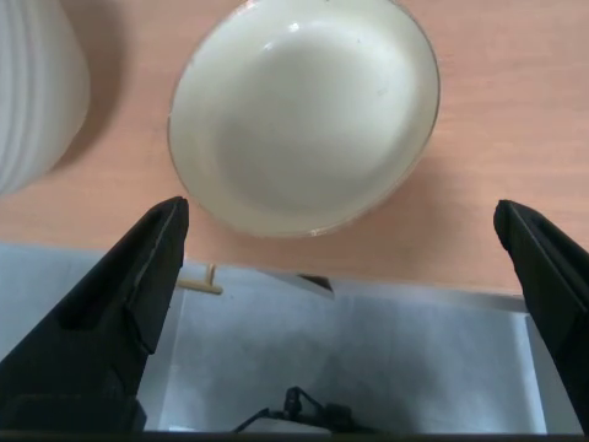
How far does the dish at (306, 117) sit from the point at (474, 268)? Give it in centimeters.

approx. 12.6 centimeters

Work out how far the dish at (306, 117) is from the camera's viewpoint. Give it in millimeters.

approx. 239 millimeters

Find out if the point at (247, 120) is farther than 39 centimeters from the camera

nope

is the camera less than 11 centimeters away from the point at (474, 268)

nope

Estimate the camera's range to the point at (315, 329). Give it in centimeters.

approx. 93.5 centimeters

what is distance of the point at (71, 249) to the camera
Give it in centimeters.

approx. 25.5 centimeters

